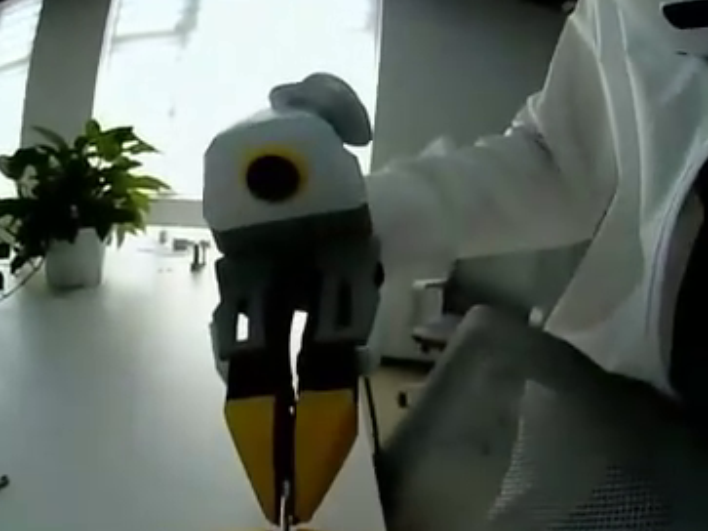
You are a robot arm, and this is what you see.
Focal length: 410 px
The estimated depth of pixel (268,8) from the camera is 86 in.
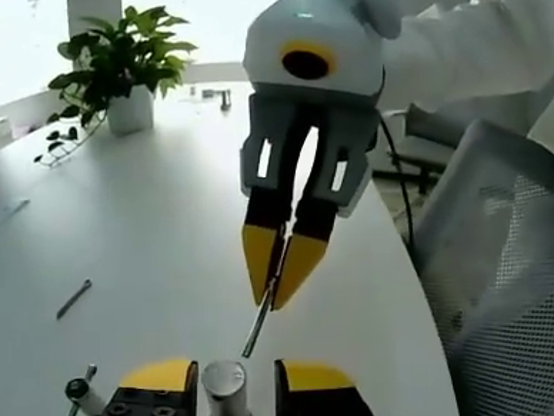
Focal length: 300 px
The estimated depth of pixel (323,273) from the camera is 11 in.
